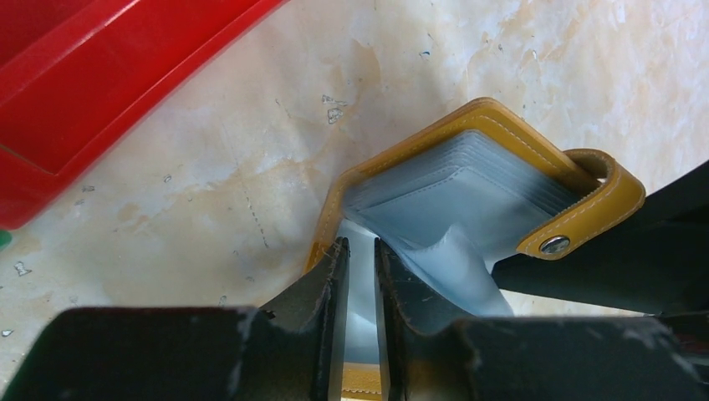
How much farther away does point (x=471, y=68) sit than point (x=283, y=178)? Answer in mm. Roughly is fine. 46 millimetres
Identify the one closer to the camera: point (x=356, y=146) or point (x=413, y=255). point (x=413, y=255)
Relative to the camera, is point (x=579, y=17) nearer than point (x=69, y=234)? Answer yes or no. no
